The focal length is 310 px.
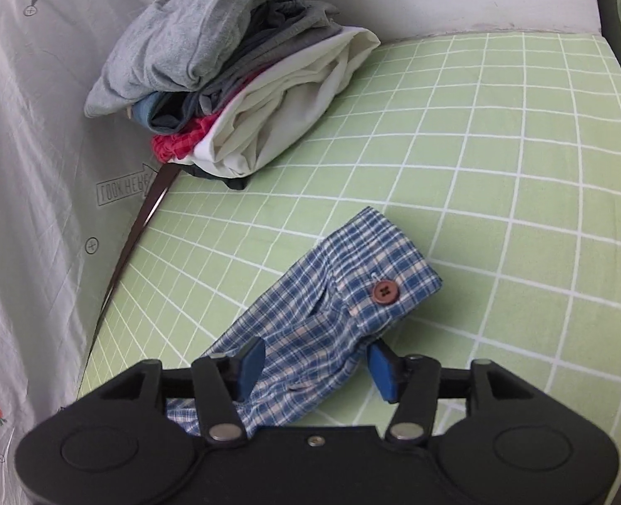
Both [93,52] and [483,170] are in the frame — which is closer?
[483,170]

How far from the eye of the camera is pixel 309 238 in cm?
25.7

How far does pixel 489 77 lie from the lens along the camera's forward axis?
228mm

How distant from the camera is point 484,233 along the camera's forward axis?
0.170 meters

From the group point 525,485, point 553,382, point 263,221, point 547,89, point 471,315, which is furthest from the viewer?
point 263,221

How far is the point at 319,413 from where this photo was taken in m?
0.169

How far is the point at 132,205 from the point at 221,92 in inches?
12.69

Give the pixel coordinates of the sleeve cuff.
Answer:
[379,269]

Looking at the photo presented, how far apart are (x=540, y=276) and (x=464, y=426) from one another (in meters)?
0.129

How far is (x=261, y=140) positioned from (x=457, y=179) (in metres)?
0.217

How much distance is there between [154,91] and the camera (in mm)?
278

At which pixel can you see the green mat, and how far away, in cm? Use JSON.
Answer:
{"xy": [499, 165], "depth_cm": 18.4}

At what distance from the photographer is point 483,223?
0.173 meters

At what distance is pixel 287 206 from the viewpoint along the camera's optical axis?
11.67 inches

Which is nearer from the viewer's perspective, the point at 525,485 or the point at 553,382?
the point at 525,485

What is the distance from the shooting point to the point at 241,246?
1.017 feet

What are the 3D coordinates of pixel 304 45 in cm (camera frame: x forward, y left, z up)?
(29.5, 0.8, 23.6)

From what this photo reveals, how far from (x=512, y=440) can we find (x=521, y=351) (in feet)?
0.348

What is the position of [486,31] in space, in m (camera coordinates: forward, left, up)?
(0.268, -0.217, 0.283)
